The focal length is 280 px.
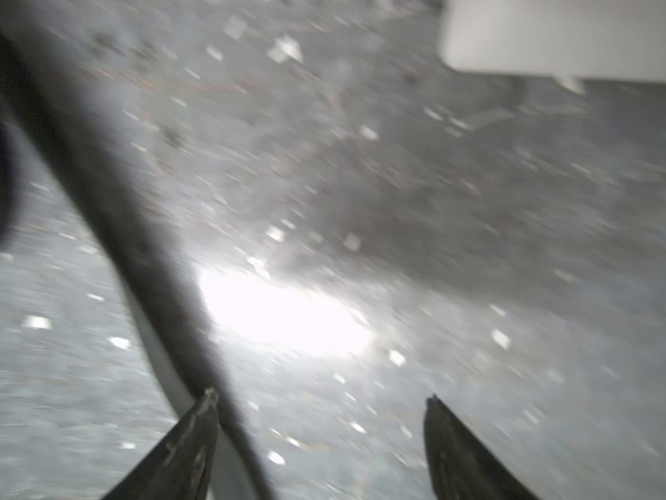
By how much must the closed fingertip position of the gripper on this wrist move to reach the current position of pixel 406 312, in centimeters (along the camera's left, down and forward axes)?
(-3.8, -2.2, 4.5)

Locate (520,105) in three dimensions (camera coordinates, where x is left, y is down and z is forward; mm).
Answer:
(-75, -54, 114)

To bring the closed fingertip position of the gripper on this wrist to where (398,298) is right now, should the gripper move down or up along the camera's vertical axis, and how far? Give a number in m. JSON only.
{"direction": "up", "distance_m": 0.029}

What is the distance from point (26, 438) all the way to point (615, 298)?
0.349 m

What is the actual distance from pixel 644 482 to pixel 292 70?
0.265m

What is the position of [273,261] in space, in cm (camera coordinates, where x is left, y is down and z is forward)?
(3.0, 0.5, 13.8)

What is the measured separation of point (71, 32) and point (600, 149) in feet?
0.742

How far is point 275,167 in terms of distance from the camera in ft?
0.415

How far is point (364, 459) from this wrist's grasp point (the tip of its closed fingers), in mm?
96

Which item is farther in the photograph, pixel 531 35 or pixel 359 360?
pixel 359 360

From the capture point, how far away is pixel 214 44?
0.116 metres

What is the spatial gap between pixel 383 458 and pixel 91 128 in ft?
0.725

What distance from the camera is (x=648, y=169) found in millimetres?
116

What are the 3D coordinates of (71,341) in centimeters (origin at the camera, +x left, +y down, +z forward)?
(15.2, 5.0, 15.9)

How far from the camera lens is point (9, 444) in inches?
7.23

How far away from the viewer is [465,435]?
7.5 centimetres

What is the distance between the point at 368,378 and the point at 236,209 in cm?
10.6

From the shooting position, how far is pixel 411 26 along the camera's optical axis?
0.110 m

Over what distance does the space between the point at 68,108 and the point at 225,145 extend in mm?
75

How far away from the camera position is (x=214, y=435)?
76 millimetres

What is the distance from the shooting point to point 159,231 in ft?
0.453

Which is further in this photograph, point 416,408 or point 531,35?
point 416,408

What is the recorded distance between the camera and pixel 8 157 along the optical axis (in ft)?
0.439

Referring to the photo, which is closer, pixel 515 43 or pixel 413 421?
pixel 515 43

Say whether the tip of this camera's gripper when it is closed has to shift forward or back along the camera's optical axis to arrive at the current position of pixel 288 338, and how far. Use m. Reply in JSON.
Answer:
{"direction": "forward", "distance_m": 0.053}
